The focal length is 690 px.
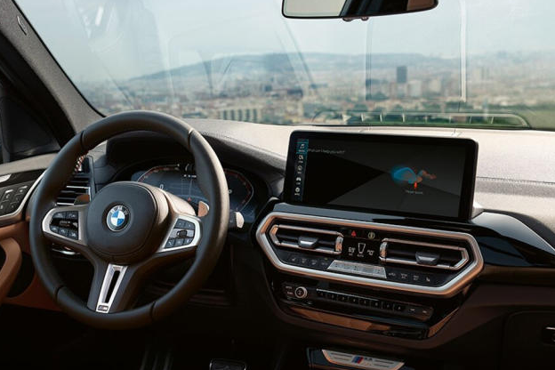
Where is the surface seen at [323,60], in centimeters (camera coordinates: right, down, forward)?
(21, -57, 323)

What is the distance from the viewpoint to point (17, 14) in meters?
2.96

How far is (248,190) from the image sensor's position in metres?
2.68

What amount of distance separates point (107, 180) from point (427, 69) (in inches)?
56.2

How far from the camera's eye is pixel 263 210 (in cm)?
256

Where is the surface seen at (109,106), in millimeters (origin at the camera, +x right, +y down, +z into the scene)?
(-807, -380, 3300)

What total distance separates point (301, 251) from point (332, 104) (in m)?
0.96

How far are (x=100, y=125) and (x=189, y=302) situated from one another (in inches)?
31.3

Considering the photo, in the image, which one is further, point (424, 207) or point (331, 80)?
point (331, 80)

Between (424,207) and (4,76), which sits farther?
(4,76)

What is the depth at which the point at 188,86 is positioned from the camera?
3.35 meters

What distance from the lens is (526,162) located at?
2.59 metres

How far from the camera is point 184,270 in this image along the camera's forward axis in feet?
8.54

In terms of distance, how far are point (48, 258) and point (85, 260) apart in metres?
0.36

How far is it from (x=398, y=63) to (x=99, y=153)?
1.35 metres

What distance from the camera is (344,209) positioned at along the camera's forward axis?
7.90ft

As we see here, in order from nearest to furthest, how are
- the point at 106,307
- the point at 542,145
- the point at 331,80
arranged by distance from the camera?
1. the point at 106,307
2. the point at 542,145
3. the point at 331,80

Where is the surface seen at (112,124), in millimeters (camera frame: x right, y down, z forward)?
(-560, -204, 2325)

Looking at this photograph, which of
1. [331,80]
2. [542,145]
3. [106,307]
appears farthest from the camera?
[331,80]

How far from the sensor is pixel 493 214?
2302 mm

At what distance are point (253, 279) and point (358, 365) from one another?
1.61 ft

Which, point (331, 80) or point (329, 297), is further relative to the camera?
point (331, 80)

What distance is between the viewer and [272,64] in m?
3.35
